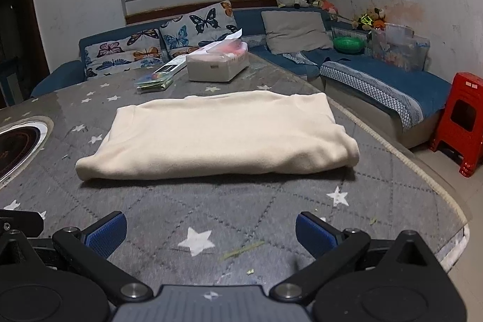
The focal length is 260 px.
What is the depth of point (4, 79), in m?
2.464
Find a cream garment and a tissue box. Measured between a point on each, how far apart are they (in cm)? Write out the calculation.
Cream garment: pixel (250, 131), depth: about 26.6 cm
Tissue box: pixel (219, 62), depth: about 45.9 cm
Difference in the image plane: about 14.1 cm
Depth difference = 45.9 - 26.6 = 19.3 cm
Straight-line distance = sqrt(difference in the image plane^2 + depth difference^2) = sqrt(14.1^2 + 19.3^2) = 23.9 cm
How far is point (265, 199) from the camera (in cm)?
21.5
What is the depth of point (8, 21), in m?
2.619
